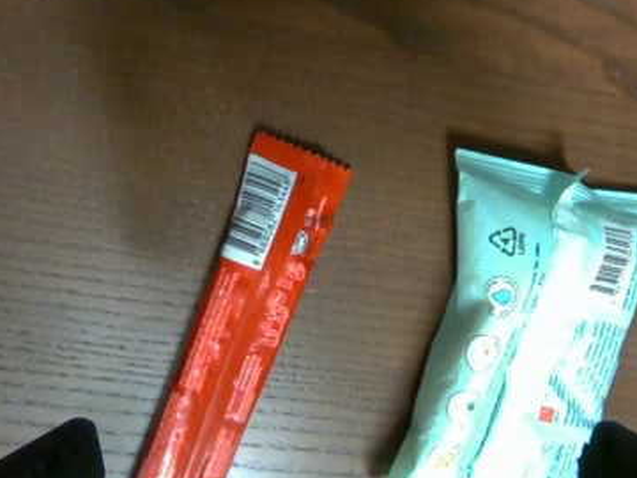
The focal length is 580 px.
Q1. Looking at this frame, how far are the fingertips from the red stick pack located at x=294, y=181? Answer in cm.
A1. It measures 10.3cm.

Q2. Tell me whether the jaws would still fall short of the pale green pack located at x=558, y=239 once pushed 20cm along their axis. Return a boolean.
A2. False

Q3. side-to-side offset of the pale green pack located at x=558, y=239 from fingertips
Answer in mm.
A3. Estimate: 72mm to the right.

